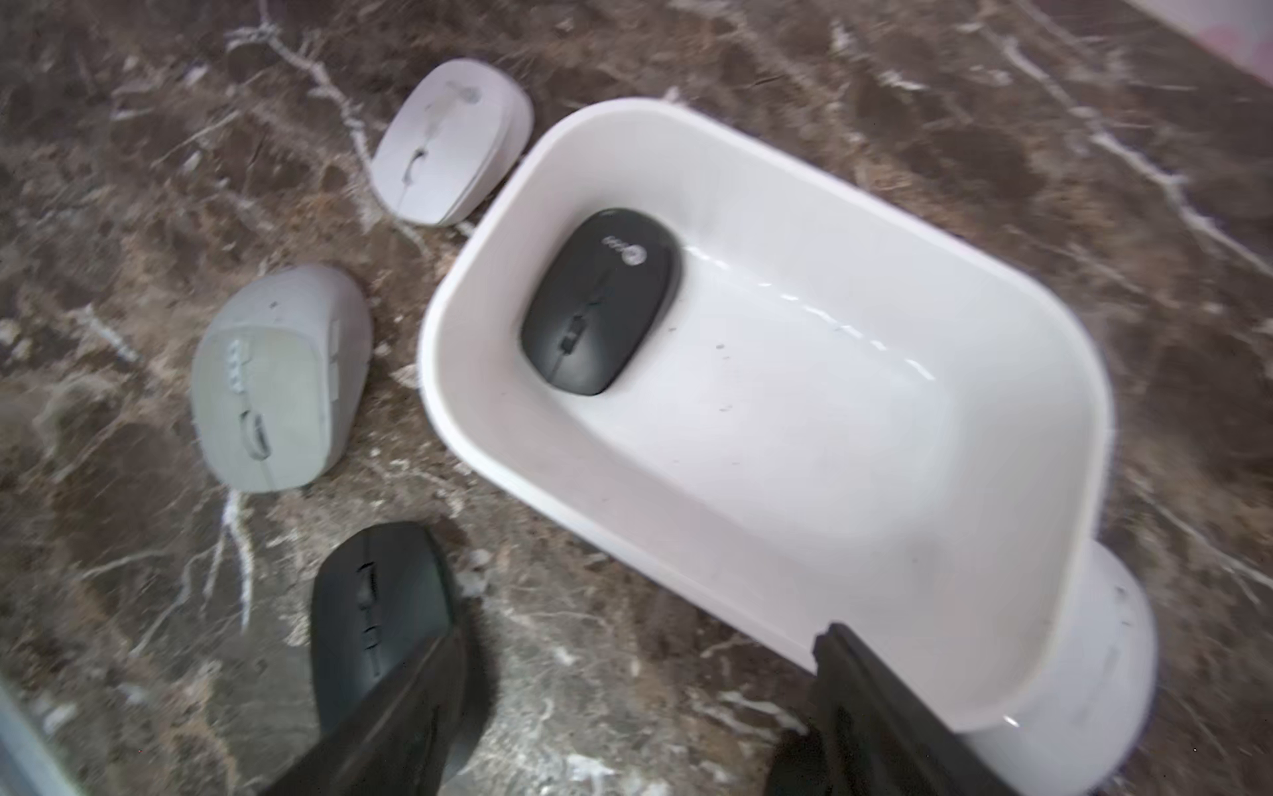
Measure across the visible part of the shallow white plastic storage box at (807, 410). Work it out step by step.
True span ≈ 32.7 cm
Edge pixels: (479, 225), (1148, 604)
Apparent span = sqrt((1148 - 479)^2 + (604 - 225)^2) = 769 px
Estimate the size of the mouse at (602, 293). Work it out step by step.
True span ≈ 9.1 cm
Edge pixels: (544, 379), (654, 219)
Apparent span = sqrt((654 - 544)^2 + (379 - 219)^2) = 194 px
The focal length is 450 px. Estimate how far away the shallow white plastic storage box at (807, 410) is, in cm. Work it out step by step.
Distance from the camera = focal length * true span / apparent span = 450 * 32.7 / 769 = 19.1 cm
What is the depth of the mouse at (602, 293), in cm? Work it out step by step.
Distance from the camera = focal length * true span / apparent span = 450 * 9.1 / 194 = 21.1 cm
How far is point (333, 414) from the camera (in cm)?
19.6
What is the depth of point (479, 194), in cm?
24.4
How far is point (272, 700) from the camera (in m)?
0.190
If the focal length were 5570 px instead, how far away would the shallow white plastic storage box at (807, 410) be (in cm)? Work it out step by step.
Distance from the camera = focal length * true span / apparent span = 5570 * 32.7 / 769 = 236.9 cm
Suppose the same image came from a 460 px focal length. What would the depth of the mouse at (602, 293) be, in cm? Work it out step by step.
Distance from the camera = focal length * true span / apparent span = 460 * 9.1 / 194 = 21.6 cm
